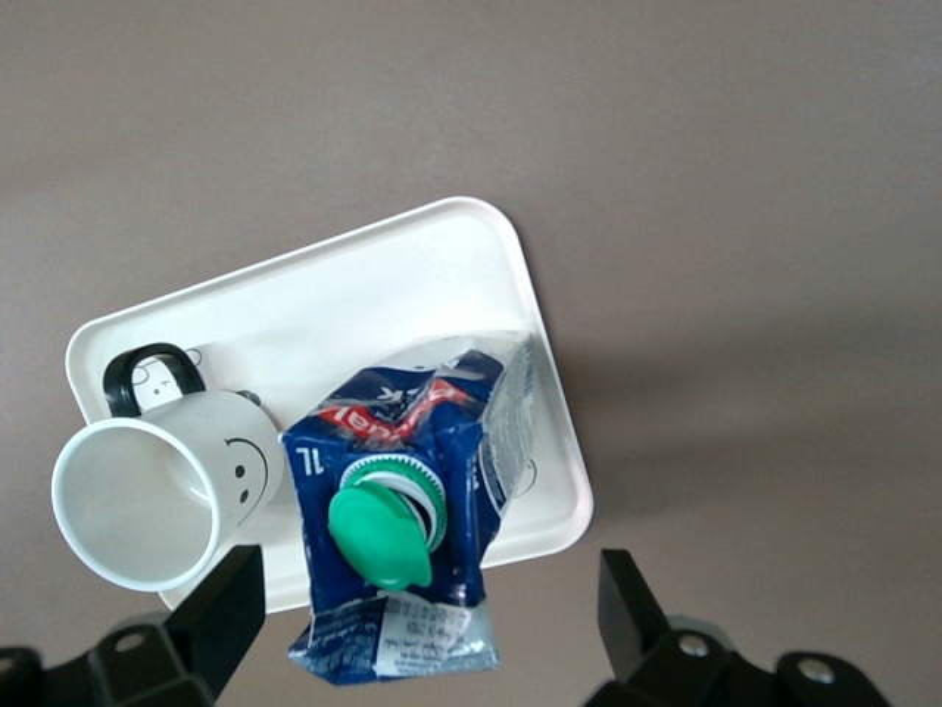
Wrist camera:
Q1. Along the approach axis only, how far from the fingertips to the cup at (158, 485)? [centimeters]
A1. 17.9cm

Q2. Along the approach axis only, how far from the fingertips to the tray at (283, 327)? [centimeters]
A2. 20.3cm

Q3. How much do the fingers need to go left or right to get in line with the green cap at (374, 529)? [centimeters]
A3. 1.6cm to the left

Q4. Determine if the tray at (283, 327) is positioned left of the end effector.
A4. yes

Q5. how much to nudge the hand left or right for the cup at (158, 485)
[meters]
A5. 0.180m to the left

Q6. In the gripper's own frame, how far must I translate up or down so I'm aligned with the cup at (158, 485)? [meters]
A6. 0.040m down

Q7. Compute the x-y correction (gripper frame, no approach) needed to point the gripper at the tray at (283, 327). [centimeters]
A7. 10.8cm to the left / 5.4cm up

